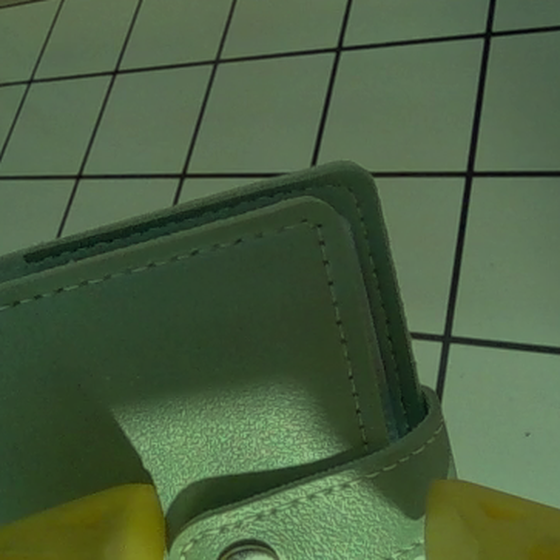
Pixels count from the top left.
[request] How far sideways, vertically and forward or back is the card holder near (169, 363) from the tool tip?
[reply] Left: 1.6 centimetres, up: 2.7 centimetres, forward: 0.1 centimetres.
